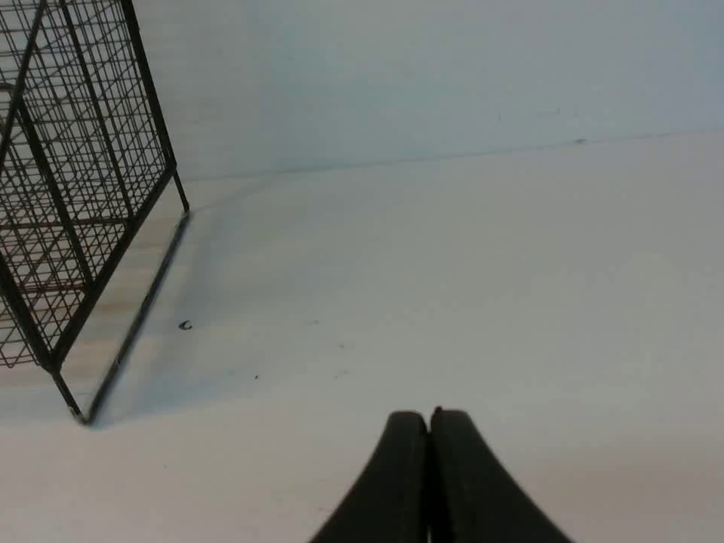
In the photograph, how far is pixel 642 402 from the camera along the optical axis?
0.349m

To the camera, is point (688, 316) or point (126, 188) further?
point (126, 188)

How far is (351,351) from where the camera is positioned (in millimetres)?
415

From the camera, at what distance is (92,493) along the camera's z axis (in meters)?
0.345

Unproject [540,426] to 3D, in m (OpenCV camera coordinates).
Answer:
(0.091, 0.079, 0.344)

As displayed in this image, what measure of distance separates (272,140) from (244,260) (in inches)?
6.25

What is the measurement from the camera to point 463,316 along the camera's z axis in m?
0.431

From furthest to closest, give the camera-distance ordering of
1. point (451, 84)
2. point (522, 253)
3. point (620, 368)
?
1. point (451, 84)
2. point (522, 253)
3. point (620, 368)

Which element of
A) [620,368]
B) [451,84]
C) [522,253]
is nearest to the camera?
[620,368]

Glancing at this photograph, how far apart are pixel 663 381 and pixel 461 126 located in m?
0.332

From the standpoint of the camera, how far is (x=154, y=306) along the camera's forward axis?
483 millimetres

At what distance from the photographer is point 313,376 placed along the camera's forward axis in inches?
15.73

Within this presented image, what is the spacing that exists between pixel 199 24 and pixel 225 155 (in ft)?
0.387

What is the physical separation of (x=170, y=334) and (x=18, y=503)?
0.447 ft

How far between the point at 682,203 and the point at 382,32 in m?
0.278

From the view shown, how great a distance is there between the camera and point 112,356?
43.6cm

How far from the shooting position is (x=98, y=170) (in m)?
0.508

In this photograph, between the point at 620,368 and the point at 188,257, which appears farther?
the point at 188,257

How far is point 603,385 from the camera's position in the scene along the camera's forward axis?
0.363 m

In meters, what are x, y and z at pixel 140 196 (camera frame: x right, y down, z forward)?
(-0.164, -0.056, 0.525)

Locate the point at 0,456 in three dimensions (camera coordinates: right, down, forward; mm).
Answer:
(-191, 98, 375)

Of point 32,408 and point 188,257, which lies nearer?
point 32,408

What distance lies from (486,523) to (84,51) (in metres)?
0.468
